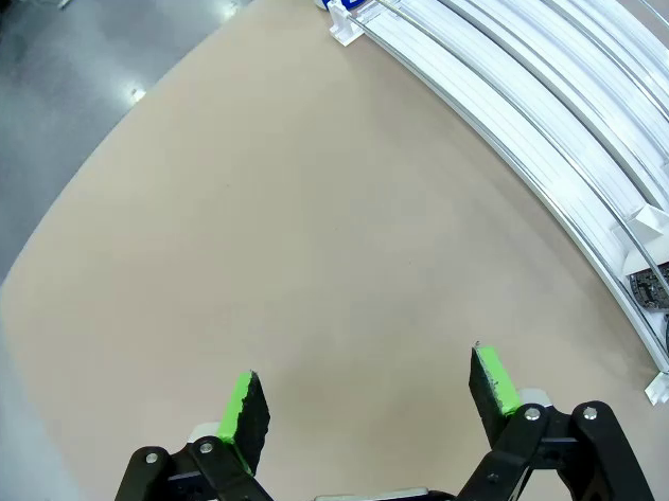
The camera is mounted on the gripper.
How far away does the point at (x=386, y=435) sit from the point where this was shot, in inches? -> I'd estimate 9.2in.
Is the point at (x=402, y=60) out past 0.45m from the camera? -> no
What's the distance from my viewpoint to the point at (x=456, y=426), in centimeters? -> I'd say 22.6cm.
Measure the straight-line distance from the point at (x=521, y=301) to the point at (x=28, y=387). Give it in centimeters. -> 48.4cm
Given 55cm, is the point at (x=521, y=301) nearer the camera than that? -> yes
